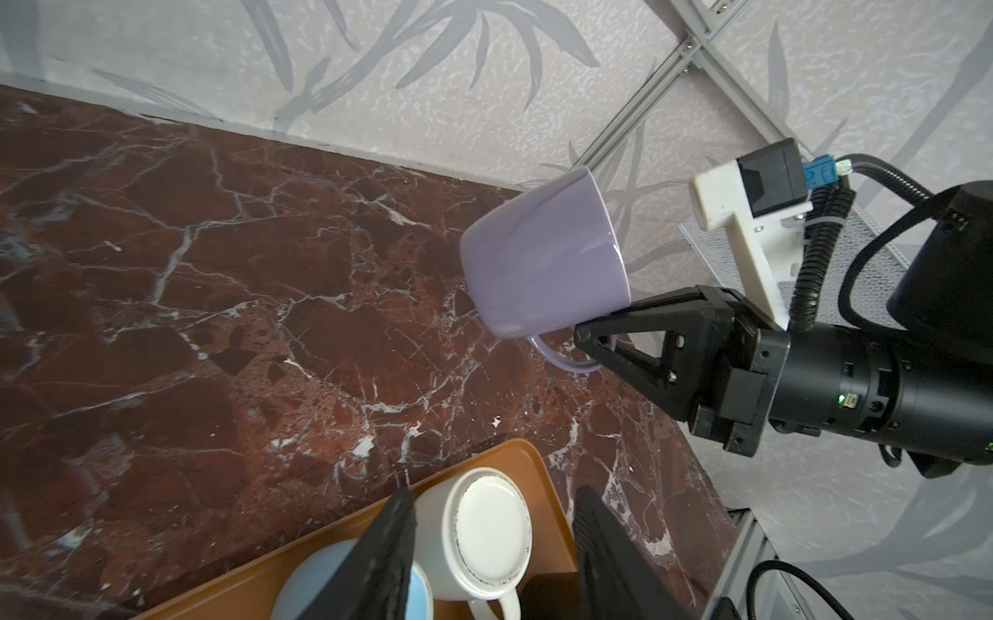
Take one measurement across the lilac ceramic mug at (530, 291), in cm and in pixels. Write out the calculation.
Actual size ≈ 8.8 cm
Edges: (478, 312), (620, 255)
Size in pixels = √((620 − 478)² + (312 − 255)²) = 153 px
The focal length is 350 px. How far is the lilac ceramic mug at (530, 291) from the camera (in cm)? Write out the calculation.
Distance = focal length × actual size / size in pixels = 350 × 8.8 / 153 = 20.1 cm
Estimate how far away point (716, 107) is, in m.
0.636
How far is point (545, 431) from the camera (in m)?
0.459
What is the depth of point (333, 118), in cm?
48.6
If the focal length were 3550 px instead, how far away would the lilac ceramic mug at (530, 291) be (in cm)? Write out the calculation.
Distance = focal length × actual size / size in pixels = 3550 × 8.8 / 153 = 204.2 cm
